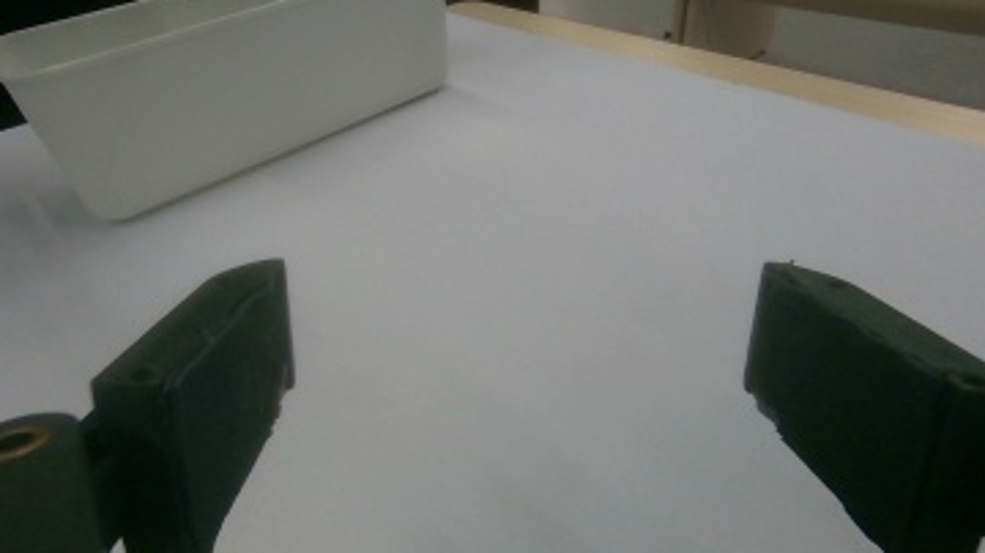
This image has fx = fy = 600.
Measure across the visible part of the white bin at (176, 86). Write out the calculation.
Physical size ≈ 25.6 cm
Edge pixels: (37, 133), (445, 29)
Apparent size = √((445 − 37)² + (133 − 29)²) = 421 px
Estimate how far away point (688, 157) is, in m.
0.348
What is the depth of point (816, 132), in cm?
35.8
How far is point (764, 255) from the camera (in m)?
0.274
